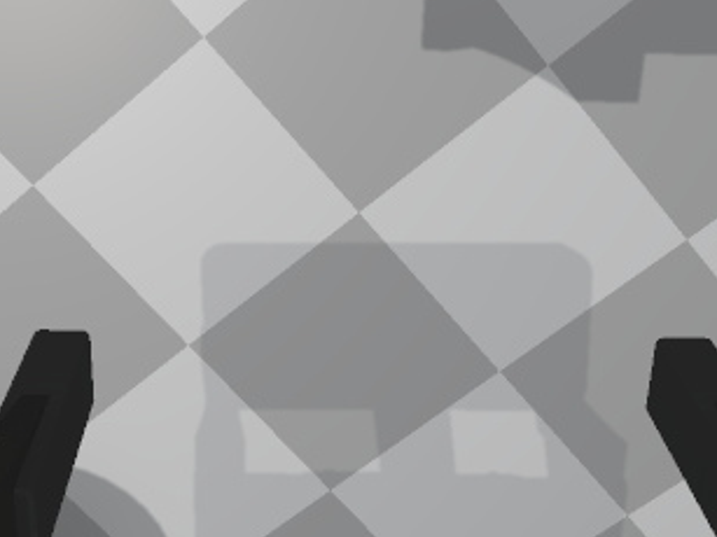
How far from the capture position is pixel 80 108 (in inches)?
10.43

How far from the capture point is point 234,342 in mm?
290

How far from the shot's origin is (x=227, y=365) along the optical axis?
29.3 centimetres

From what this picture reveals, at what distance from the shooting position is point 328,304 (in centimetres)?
28.6

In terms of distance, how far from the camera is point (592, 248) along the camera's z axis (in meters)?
0.282

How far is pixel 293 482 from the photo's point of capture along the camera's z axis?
307 mm

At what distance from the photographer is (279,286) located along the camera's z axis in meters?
0.284

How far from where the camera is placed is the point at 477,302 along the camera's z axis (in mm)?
287

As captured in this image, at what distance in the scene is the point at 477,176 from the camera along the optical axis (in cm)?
27.4
